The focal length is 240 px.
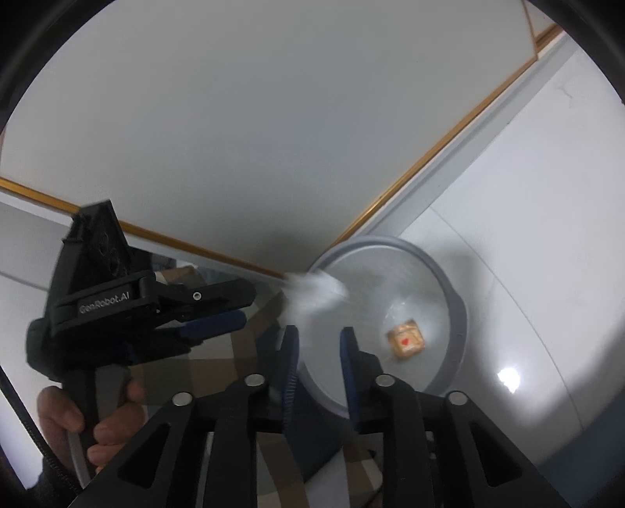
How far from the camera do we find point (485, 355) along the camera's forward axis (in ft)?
1.045

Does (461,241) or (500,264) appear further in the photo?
(461,241)

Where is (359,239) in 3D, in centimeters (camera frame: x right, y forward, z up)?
(4.3, 25.9, 3.5)

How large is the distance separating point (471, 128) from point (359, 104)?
23.0 centimetres

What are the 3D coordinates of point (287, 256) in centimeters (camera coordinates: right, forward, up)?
(-5.1, 37.6, 2.2)

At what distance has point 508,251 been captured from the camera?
32.4cm

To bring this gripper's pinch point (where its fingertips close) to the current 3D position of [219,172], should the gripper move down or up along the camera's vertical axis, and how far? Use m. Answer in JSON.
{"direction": "up", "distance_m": 0.141}

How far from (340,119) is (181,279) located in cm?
30.8

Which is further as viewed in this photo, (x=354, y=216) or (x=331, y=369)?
(x=354, y=216)

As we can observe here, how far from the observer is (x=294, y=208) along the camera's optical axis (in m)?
0.309

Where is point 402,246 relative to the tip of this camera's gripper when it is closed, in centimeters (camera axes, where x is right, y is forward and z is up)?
(8.7, 11.5, 6.2)

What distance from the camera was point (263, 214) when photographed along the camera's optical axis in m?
0.295

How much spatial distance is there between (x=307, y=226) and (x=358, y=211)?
0.280ft

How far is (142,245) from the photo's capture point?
235mm

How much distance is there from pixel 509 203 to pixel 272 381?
1.550 feet

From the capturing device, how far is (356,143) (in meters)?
0.266

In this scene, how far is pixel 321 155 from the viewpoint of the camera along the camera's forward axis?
262mm

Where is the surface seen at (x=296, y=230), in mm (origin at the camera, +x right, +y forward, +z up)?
(-33, 341, 58)

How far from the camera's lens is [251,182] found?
0.253 metres

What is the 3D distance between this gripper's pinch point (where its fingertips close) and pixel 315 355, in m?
0.160

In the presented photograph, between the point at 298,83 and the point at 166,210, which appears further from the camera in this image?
the point at 166,210

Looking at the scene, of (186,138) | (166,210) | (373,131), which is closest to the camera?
(186,138)

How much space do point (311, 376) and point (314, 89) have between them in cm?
31.2

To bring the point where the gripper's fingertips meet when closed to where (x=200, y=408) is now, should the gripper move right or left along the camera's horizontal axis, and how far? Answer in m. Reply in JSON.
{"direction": "left", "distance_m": 0.042}

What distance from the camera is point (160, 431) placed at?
0.172 feet

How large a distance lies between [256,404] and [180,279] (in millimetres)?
310

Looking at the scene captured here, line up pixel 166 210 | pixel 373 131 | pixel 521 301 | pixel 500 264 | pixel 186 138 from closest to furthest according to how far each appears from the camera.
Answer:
pixel 186 138, pixel 166 210, pixel 373 131, pixel 521 301, pixel 500 264
